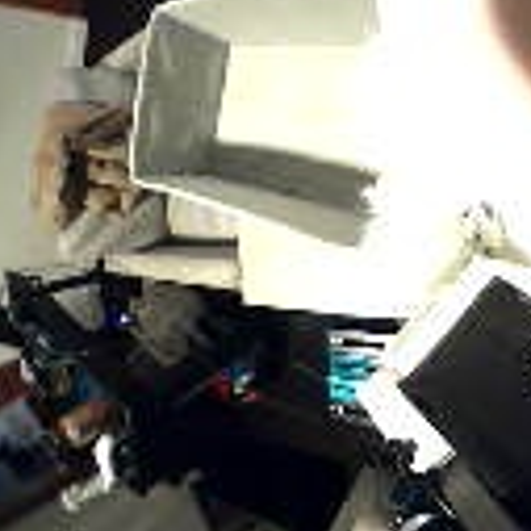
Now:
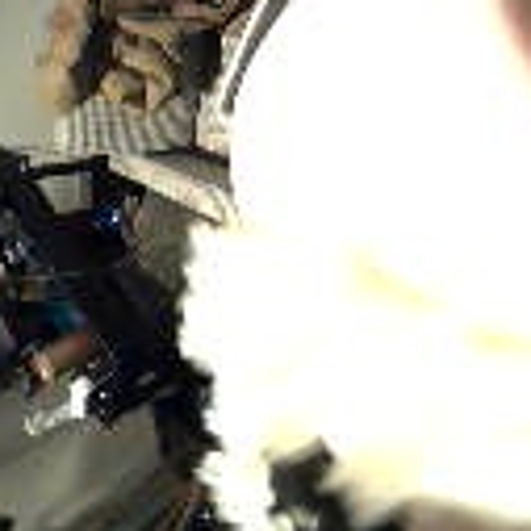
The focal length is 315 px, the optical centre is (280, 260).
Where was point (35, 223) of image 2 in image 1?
[52, 322]
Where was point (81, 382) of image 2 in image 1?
[104, 438]
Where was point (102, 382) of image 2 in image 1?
[124, 438]
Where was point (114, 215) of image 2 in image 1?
[122, 316]
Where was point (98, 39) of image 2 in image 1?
[75, 168]
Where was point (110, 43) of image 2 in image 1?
[85, 170]
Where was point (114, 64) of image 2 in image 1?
[92, 185]
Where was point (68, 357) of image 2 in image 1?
[90, 419]
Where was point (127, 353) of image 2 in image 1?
[140, 406]
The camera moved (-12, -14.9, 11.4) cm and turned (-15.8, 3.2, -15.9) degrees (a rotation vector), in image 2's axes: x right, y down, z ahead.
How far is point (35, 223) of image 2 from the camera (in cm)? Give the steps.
Match in image 1: (52, 322)
Lens distortion: too large to triangulate
Depth by eye ~ 73.2 cm
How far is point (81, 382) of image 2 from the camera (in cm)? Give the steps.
Match in image 1: (104, 438)
Lens distortion: too large to triangulate
Depth by eye ~ 59.0 cm
